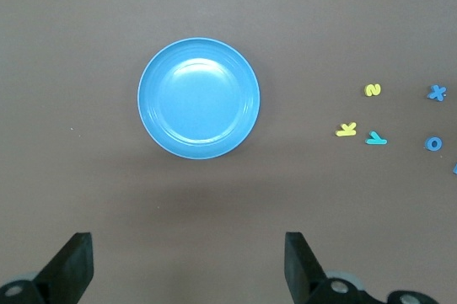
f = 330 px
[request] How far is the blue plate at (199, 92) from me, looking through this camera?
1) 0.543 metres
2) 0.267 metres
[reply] 1)
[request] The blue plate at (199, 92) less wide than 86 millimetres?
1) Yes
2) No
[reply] 2)
